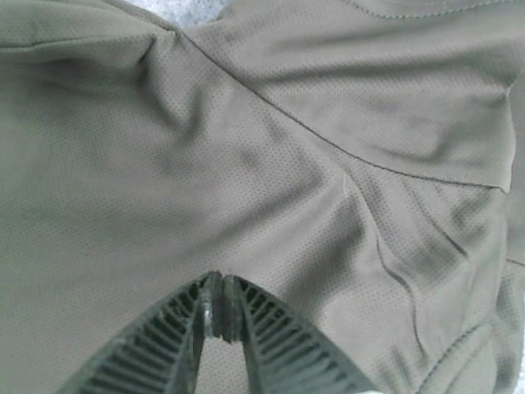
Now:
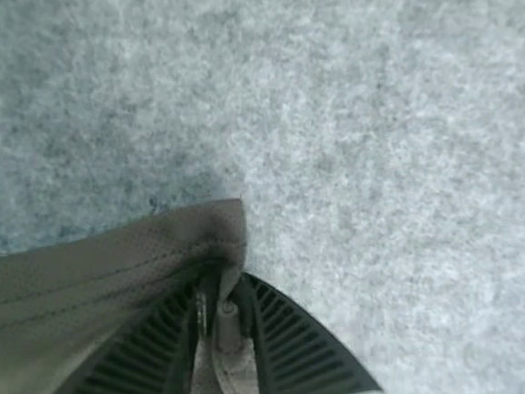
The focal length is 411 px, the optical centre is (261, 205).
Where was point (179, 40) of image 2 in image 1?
out of view
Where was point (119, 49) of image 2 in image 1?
out of view
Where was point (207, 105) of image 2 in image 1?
out of view
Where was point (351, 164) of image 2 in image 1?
out of view
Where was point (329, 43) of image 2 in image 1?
out of view
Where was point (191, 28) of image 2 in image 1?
out of view
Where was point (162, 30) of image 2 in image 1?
out of view
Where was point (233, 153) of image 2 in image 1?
out of view
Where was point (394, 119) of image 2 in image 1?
out of view
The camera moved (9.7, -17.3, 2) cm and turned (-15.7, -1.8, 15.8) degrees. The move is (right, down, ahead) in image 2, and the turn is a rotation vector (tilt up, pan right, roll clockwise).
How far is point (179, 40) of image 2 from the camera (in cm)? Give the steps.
In image 1: out of view, so can't triangulate
Estimated depth ≈ 11.6 cm
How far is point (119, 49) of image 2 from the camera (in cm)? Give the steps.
In image 1: out of view, so can't triangulate
Estimated depth ≈ 11.5 cm
